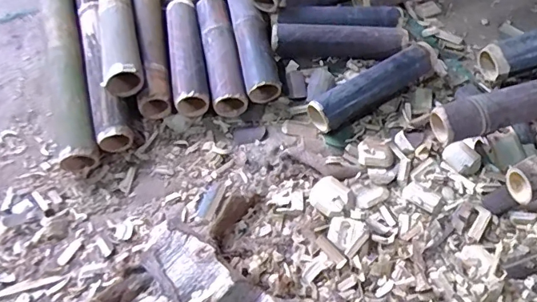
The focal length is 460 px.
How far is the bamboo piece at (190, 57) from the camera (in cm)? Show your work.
Endpoints: (177, 0), (194, 117)
True size ~ 22.3 cm
Apparent size = sqrt((194 - 177)**2 + (117 - 0)**2) = 118 px
Distance = focal length * true size / apparent size = 460 * 22.3 / 118 = 86.9 cm
